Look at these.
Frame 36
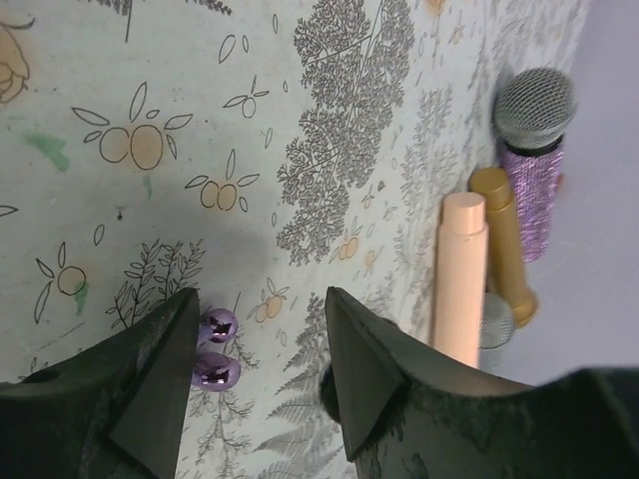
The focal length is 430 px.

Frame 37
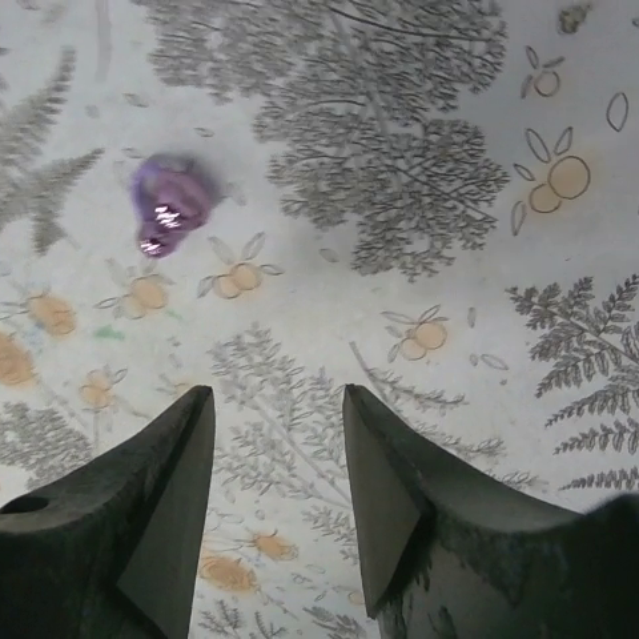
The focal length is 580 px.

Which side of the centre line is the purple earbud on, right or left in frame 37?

Left

